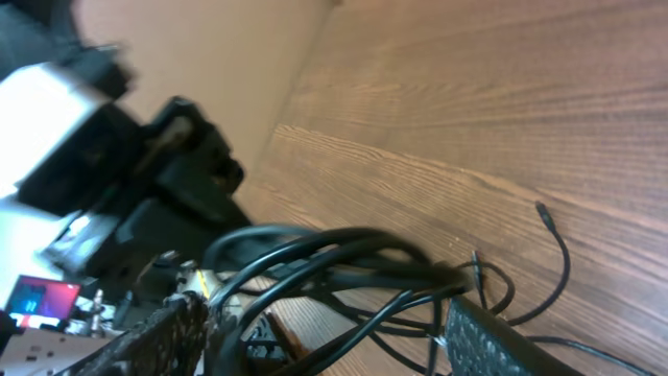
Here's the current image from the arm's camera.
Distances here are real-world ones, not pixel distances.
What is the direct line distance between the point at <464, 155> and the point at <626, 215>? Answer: 18 cm.
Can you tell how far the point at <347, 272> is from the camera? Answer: 14 cm.
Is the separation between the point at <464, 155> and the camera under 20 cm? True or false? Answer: False.
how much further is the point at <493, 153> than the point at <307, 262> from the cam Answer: 27 cm.
